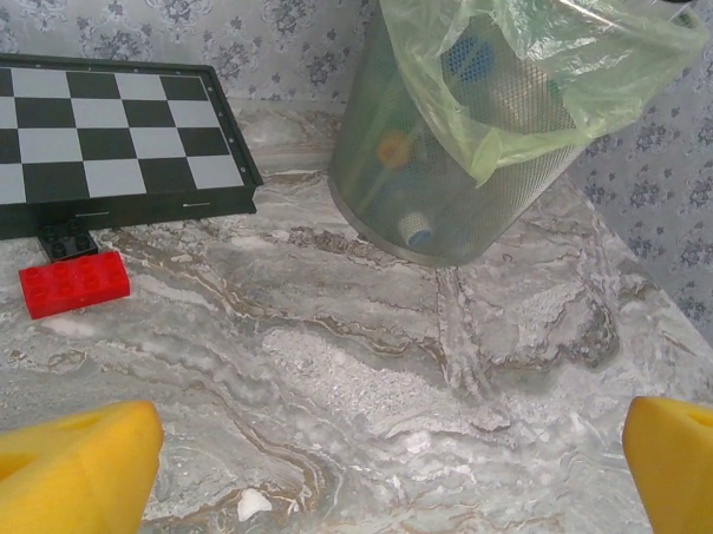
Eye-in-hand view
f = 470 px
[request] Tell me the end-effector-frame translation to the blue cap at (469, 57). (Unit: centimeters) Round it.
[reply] The gripper should go 5 cm right, 6 cm up and 25 cm forward.
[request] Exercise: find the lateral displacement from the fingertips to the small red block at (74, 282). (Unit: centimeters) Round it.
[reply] Approximately 23 cm left.
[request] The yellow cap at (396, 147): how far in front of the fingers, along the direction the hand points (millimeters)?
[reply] 331 mm forward.
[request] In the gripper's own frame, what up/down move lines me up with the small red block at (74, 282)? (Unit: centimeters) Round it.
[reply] The gripper should go 9 cm down.
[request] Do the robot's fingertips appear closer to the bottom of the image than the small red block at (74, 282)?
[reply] Yep.
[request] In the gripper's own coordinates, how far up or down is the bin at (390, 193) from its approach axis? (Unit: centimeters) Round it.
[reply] The gripper's vertical error to the bin at (390, 193), expressed in its own frame, is 7 cm down.
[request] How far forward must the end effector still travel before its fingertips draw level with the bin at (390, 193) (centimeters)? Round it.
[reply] 34 cm or so.
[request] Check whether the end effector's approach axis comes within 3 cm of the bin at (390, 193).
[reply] Nope.
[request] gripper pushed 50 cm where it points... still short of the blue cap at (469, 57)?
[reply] Nope.
